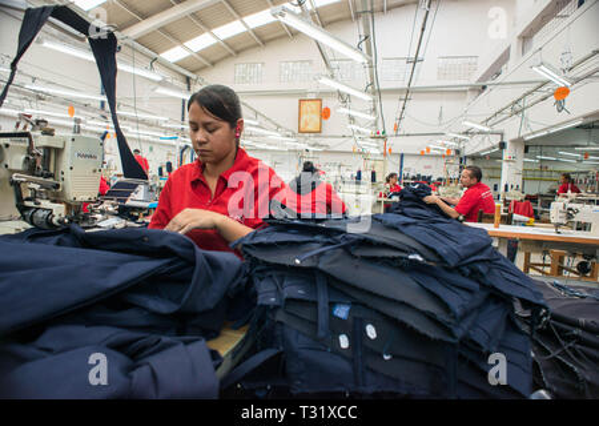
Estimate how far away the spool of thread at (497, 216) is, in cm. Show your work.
Endpoints: (498, 202), (496, 228)
True size ≈ 27.5 cm
Size in pixels = sqrt((498 - 496)^2 + (228 - 202)^2) = 26 px
Focal length ≈ 300 px
Depth = focal length * true size / size in pixels = 300 * 27.5 / 26 = 317.3 cm
